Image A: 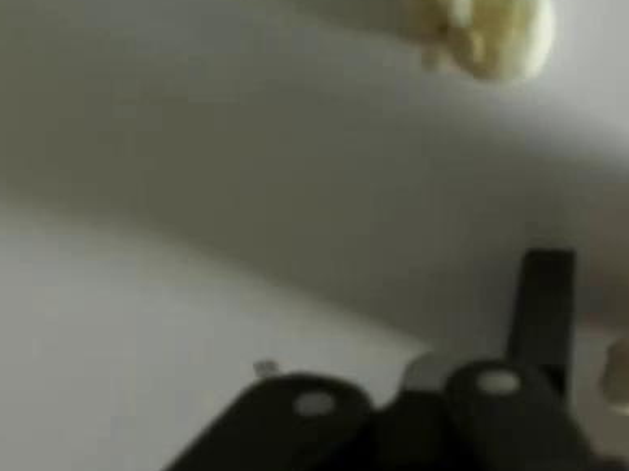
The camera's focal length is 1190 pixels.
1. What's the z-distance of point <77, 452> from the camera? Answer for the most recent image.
Approximately 7.0in
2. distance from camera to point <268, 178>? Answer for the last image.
Approximately 6.6in
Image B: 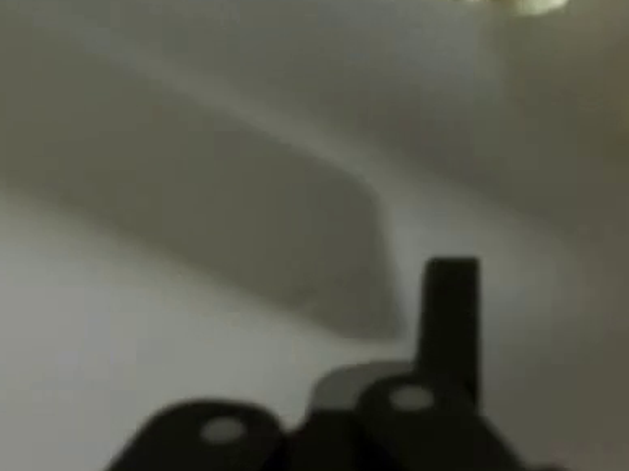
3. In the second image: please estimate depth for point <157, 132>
Approximately 6.7in
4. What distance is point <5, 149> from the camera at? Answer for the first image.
Approximately 6.6in
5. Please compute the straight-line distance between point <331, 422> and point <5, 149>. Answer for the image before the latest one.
Approximately 2.9in
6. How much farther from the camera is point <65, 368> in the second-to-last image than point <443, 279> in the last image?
0.9in
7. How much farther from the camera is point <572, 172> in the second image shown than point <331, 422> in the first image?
1.9in
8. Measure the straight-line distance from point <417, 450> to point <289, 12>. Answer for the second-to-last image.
Approximately 2.6in
